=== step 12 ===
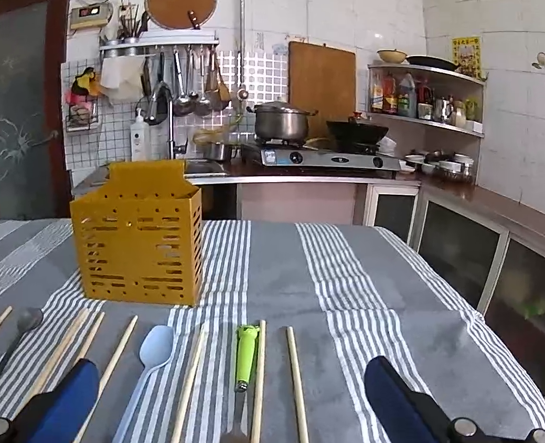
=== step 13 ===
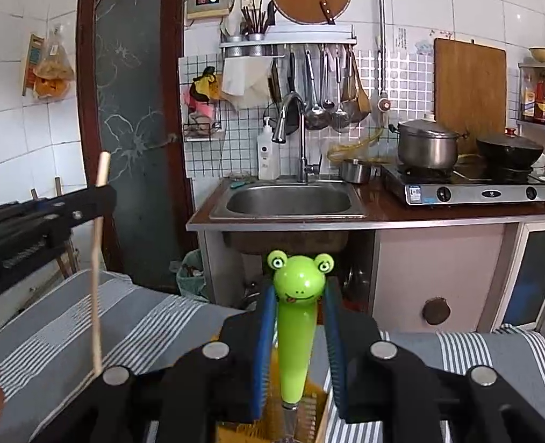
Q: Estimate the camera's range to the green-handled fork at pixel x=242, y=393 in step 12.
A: 0.8 ft
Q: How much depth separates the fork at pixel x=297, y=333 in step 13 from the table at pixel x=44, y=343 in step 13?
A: 1.2 ft
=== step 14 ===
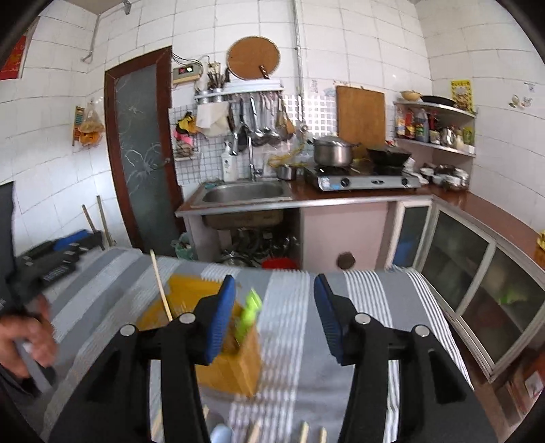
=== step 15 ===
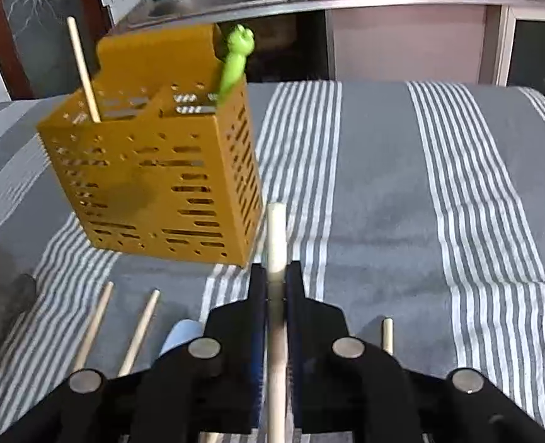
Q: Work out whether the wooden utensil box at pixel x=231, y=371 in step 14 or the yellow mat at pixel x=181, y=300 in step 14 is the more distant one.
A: the yellow mat
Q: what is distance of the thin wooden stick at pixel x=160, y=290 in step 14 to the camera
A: 0.9 ft
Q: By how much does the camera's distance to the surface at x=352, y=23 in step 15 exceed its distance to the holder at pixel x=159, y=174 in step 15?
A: 2.3 ft
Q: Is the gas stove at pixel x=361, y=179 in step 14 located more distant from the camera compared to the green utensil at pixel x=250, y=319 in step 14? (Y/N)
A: Y
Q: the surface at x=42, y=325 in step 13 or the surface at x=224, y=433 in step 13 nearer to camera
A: the surface at x=224, y=433 in step 13
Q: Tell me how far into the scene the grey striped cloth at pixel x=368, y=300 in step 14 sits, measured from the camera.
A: 1.3 ft
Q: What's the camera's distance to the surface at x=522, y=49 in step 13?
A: 4.0 ft
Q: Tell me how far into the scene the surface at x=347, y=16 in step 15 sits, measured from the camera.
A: 3.1 ft
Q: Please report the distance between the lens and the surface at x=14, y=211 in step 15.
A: 1.2 ft
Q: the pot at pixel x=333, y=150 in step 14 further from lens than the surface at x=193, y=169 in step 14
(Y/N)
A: N
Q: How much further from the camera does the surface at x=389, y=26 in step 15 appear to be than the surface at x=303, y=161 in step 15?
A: 2.0 ft
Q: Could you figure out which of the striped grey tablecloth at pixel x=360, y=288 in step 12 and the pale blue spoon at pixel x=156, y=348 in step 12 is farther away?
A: the striped grey tablecloth
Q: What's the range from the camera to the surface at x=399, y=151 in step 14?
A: 3.5 ft
